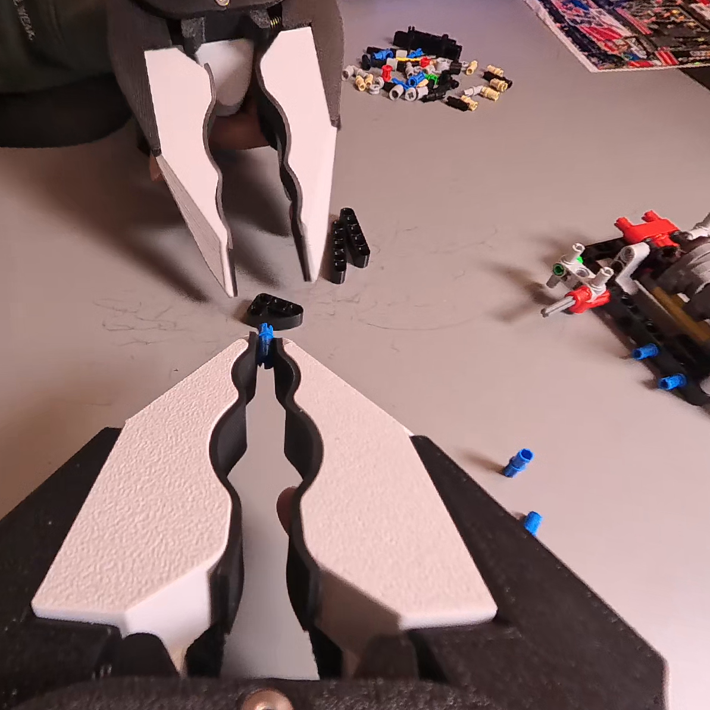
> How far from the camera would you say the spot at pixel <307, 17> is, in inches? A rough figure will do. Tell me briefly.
Maybe 8 in.
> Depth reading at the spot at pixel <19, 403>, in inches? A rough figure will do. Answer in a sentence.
It's 7 in away.
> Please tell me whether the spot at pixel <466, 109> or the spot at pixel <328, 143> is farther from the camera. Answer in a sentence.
The spot at pixel <466, 109> is farther.
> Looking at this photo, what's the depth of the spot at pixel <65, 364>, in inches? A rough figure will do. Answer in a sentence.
The camera is 8 in from the spot at pixel <65, 364>.
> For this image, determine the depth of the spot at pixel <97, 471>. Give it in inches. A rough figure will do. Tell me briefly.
About 3 in from the camera.
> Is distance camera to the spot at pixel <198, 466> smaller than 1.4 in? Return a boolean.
false
